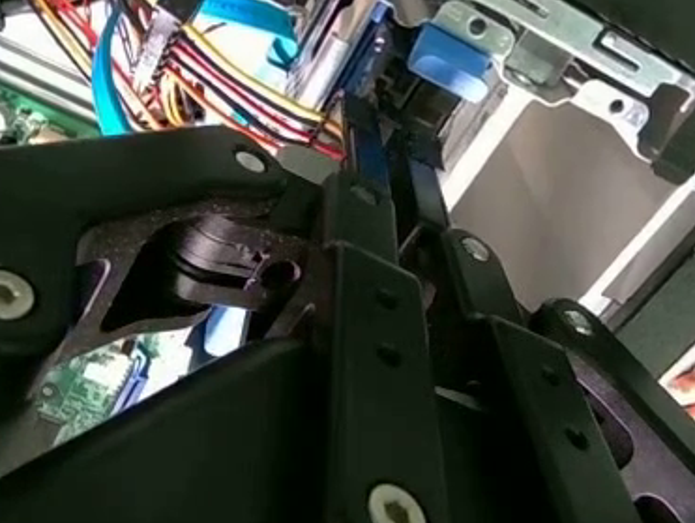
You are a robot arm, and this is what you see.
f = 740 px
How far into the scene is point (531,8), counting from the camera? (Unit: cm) 13.8 centimeters
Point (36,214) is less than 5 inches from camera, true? yes
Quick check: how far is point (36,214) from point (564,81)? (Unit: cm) 11.9 centimeters
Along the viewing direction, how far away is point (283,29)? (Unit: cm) 20.4 centimeters
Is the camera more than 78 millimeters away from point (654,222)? yes
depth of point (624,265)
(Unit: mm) 174 millimeters
